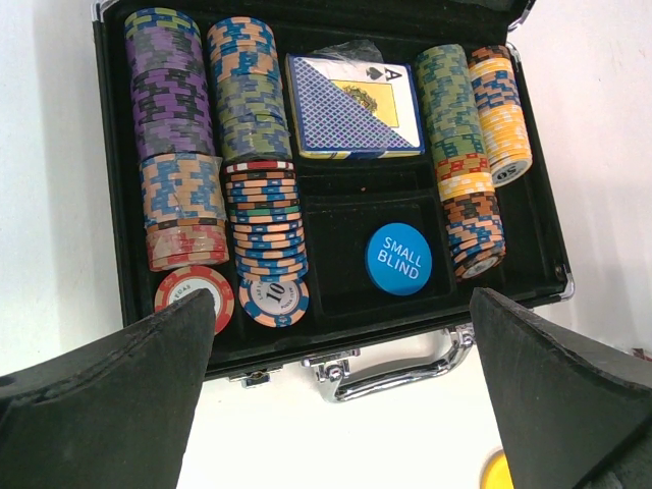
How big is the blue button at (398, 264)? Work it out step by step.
True span ≈ 4.8 cm
Opposite edges: (398, 223), (398, 294)
Span in pixels = 294 - 223 = 71 px
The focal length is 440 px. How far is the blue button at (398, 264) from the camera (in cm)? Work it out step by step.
Distance = focal length · true span / span in pixels = 440 · 4.8 / 71 = 29.7 cm
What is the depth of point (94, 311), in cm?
23.2
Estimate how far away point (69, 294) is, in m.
0.228
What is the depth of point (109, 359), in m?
0.087
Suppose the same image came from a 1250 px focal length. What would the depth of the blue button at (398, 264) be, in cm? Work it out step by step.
Distance = focal length · true span / span in pixels = 1250 · 4.8 / 71 = 84.5 cm
